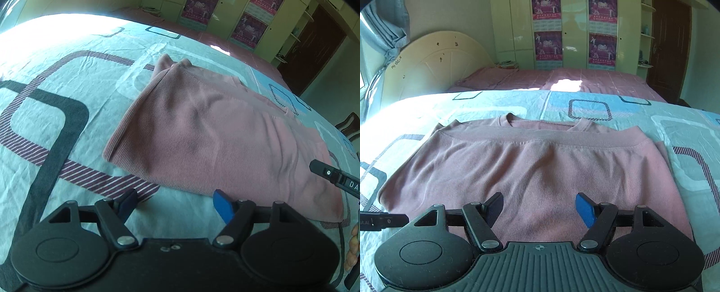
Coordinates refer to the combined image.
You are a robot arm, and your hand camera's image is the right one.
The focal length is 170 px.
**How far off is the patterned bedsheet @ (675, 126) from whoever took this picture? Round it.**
I'd estimate 13 inches.

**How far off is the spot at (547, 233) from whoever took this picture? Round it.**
I'd estimate 7 inches.

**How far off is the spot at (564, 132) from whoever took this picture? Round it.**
I'd estimate 13 inches.

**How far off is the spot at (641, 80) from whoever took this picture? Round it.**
I'd estimate 53 inches.

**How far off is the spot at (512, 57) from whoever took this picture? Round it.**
I'd estimate 87 inches.

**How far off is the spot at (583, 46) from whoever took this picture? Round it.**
I'd estimate 75 inches.

